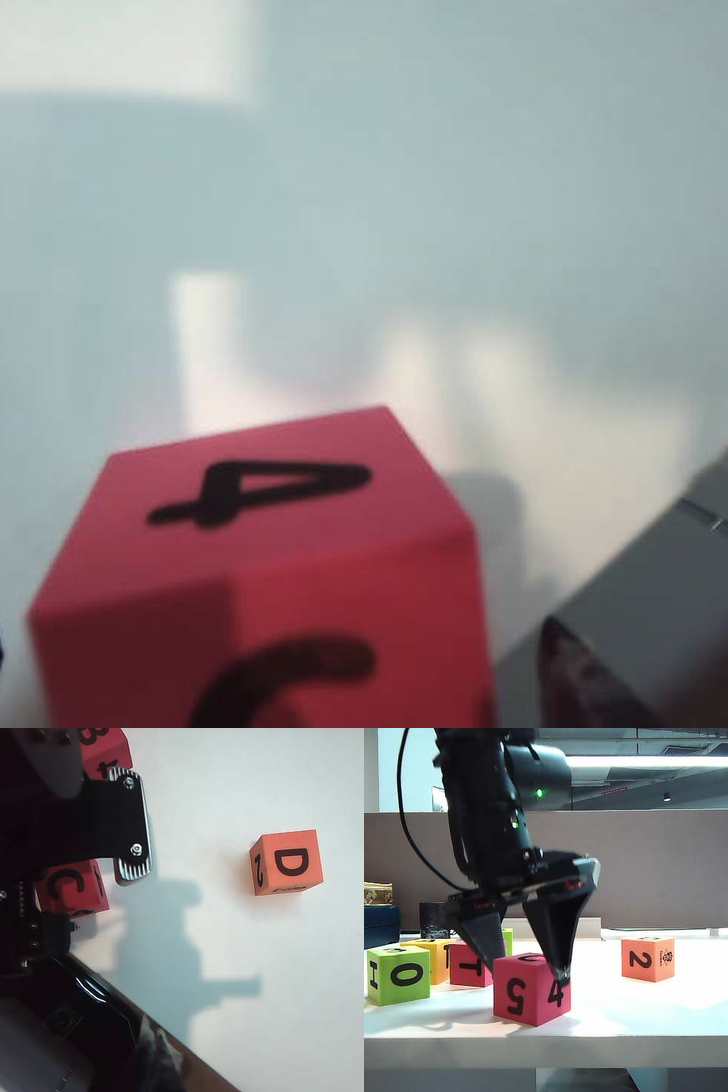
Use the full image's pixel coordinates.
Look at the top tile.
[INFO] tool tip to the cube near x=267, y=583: 22 millimetres
